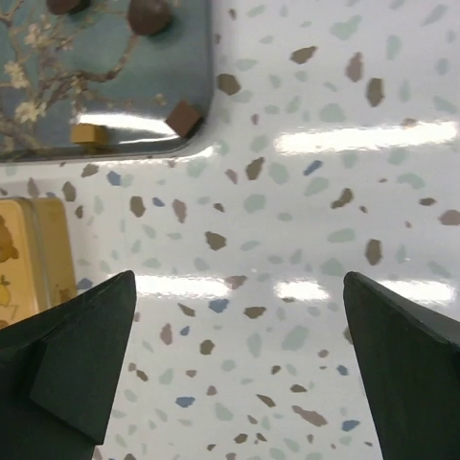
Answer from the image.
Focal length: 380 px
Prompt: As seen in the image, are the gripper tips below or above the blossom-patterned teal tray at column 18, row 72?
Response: Below

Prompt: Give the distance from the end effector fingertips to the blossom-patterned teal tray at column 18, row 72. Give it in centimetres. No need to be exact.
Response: About 32cm

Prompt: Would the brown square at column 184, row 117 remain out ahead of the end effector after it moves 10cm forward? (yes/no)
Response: Yes

